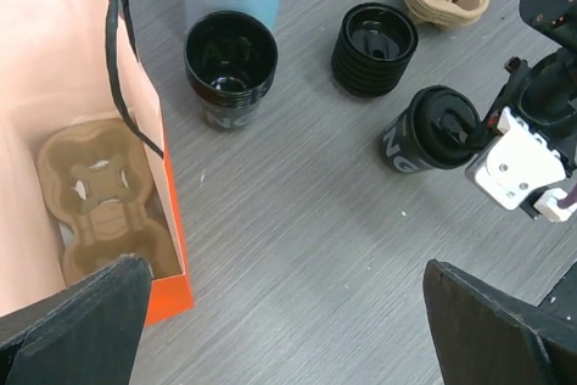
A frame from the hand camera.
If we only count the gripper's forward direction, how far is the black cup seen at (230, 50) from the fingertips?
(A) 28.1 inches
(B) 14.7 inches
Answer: B
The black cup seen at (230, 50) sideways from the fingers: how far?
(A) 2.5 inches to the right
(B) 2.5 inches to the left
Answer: B
